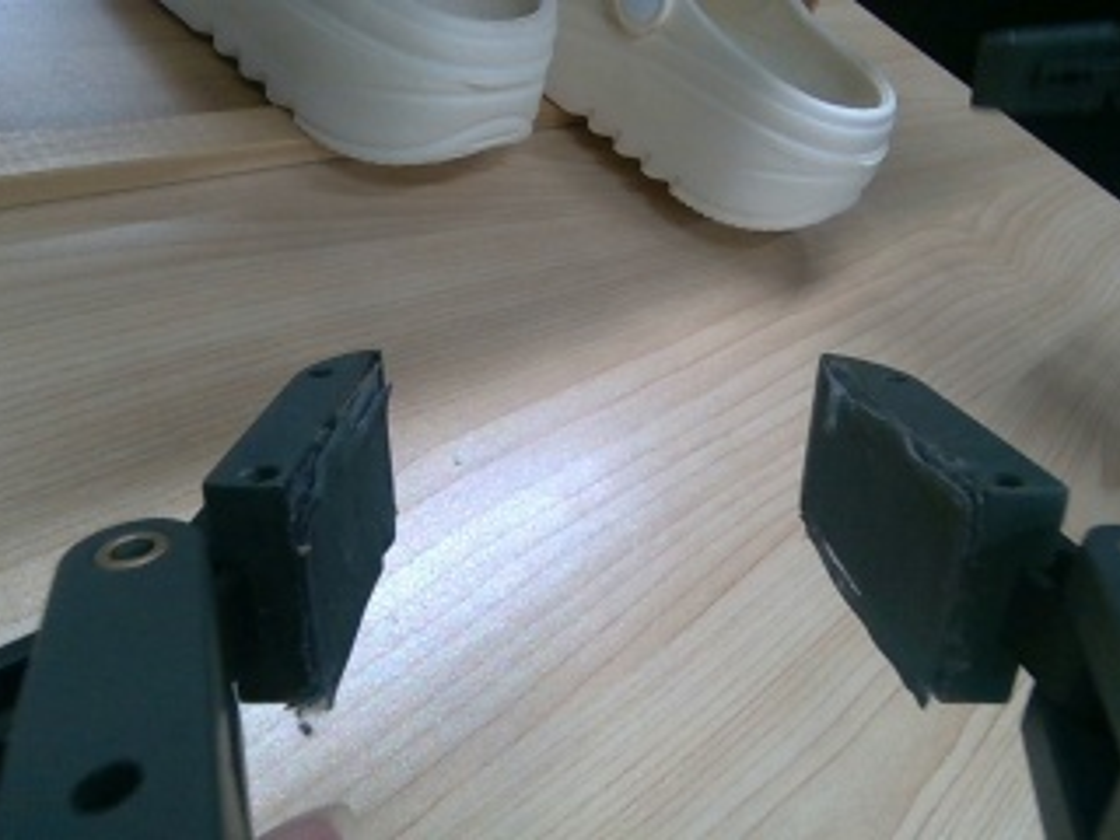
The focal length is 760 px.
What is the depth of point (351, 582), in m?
0.093
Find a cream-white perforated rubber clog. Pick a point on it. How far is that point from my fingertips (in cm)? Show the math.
Where the fingertips would meet: at (586, 387), depth: about 10.8 cm
Cream-white perforated rubber clog: at (729, 96), depth: about 26.3 cm
Forward = object depth - fingertip depth = 26.3 - 10.8 = 15.5 cm
Right of the fingertips: about 5.7 cm
Down from the fingertips: about -10.8 cm
Total distance = sqrt(forward^2 + right^2 + down^2) = sqrt(15.5^2 + 5.7^2 + (-10.8)^2) = 19.7 cm
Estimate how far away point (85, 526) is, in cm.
16.1
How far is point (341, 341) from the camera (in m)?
0.215
